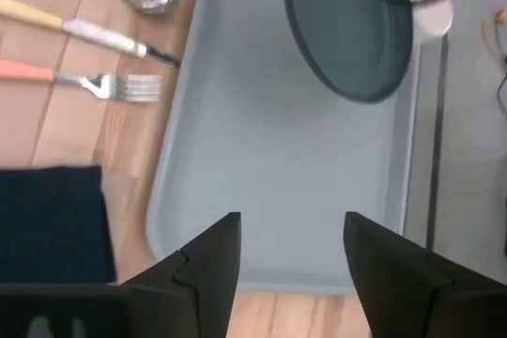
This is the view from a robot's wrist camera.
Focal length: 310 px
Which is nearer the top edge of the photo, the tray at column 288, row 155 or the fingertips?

the tray at column 288, row 155

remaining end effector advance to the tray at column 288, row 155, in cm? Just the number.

27

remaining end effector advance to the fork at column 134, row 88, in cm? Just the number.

22

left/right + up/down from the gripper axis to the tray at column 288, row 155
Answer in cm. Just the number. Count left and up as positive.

[-2, -6]

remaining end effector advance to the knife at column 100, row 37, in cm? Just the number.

22

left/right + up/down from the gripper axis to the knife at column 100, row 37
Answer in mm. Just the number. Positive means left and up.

[167, 73]

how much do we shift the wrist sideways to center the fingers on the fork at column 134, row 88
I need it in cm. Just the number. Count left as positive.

14

